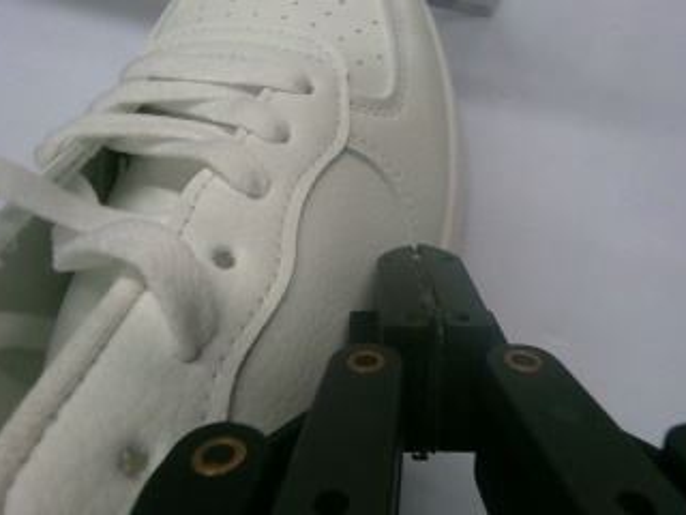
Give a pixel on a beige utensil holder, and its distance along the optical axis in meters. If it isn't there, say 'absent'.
absent
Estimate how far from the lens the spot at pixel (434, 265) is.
0.102 meters.
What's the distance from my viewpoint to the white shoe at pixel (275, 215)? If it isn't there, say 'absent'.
0.097 meters.
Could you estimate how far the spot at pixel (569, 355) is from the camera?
0.141 meters.
